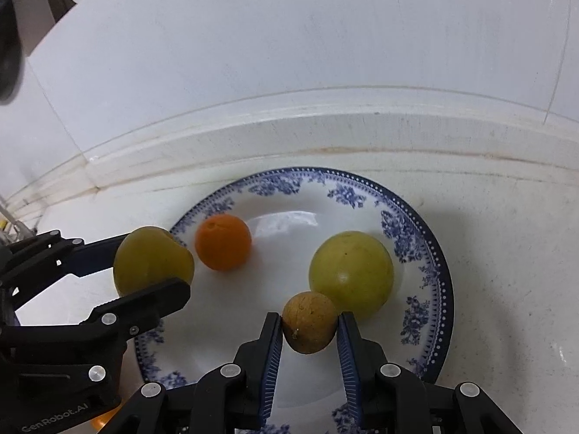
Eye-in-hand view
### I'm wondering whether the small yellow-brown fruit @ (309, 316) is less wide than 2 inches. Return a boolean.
true

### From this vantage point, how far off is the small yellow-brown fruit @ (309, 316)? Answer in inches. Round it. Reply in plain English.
Measured from the camera, the small yellow-brown fruit @ (309, 316) is 4 inches away.

